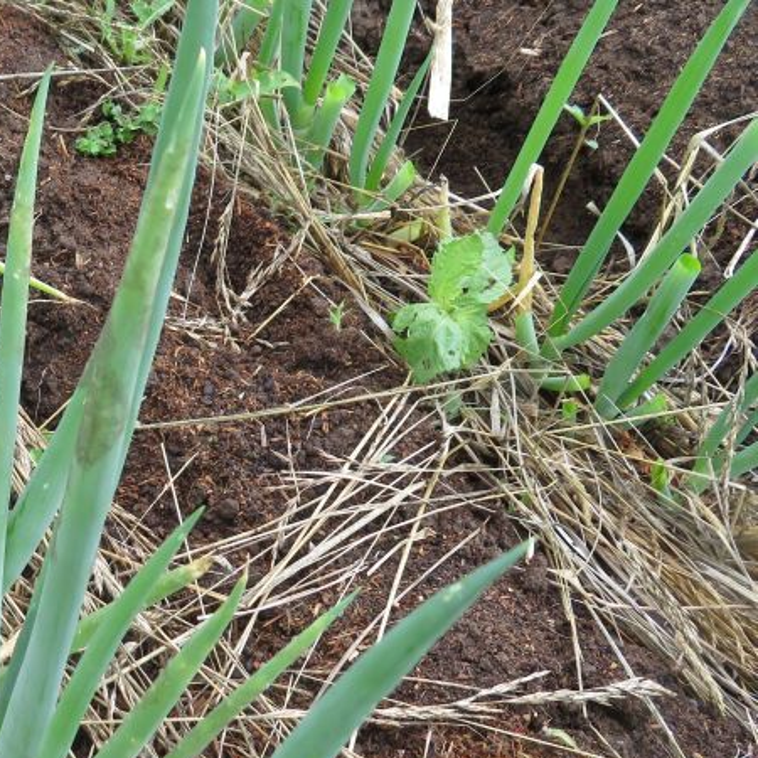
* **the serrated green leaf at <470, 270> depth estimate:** 98.4 cm
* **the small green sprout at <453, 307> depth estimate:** 98.5 cm
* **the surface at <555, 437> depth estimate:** 100.3 cm
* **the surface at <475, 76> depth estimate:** 123.5 cm
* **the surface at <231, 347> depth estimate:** 98.4 cm
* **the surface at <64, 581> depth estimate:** 59.7 cm
